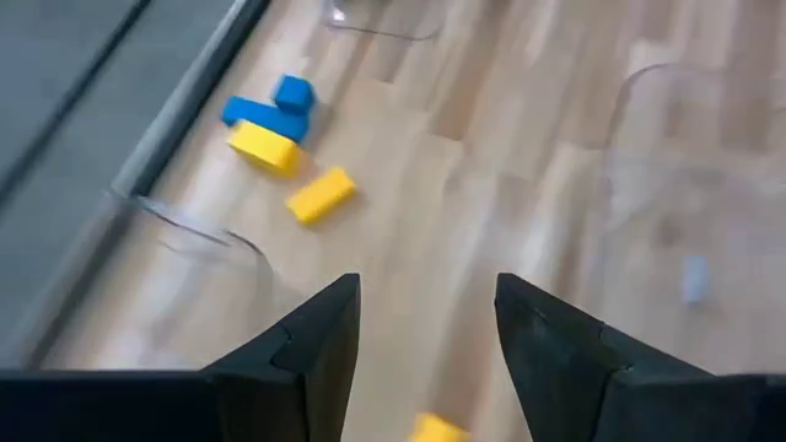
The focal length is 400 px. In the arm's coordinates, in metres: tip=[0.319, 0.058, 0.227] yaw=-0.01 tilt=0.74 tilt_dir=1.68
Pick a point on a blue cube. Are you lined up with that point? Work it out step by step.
Blue cube: at (292, 98)
Where the gripper would land if lowered straight down: (440, 354)
Offset right in the picture ≈ -0.134 m
Offset up in the picture ≈ 0.239 m
Picture right, in the arm's axes = (cos(yaw), sin(yaw)) = (cos(-0.01), sin(-0.01)) = (1.000, -0.010)
Picture up, in the arm's axes = (-sin(yaw), cos(yaw)) = (0.010, 1.000)
Move = offset right × picture right + offset up × picture up = -0.134 × (1.000, -0.010) + 0.239 × (0.010, 1.000) = (-0.132, 0.240) m
New position = tip + move = (0.319, 0.058) + (-0.132, 0.240) = (0.187, 0.298) m
Length of the move = √((-0.132)² + 0.240²) = 0.274 m
Lined up (within 0.02 m)? 0.274 ≥ 0.02, so no
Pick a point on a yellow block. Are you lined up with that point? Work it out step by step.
Yellow block: at (315, 200)
Where the gripper would land if lowered straight down: (440, 354)
Offset right in the picture ≈ -0.109 m
Offset up in the picture ≈ 0.135 m
Picture right, in the arm's axes = (cos(yaw), sin(yaw)) = (cos(-0.01), sin(-0.01)) = (1.000, -0.010)
Picture up, in the arm's axes = (-sin(yaw), cos(yaw)) = (0.010, 1.000)
Move = offset right × picture right + offset up × picture up = -0.109 × (1.000, -0.010) + 0.135 × (0.010, 1.000) = (-0.108, 0.136) m
New position = tip + move = (0.319, 0.058) + (-0.108, 0.136) = (0.211, 0.194) m
Length of the move = √((-0.108)² + 0.136²) = 0.174 m
Lined up (within 0.02 m)? 0.174 ≥ 0.02, so no
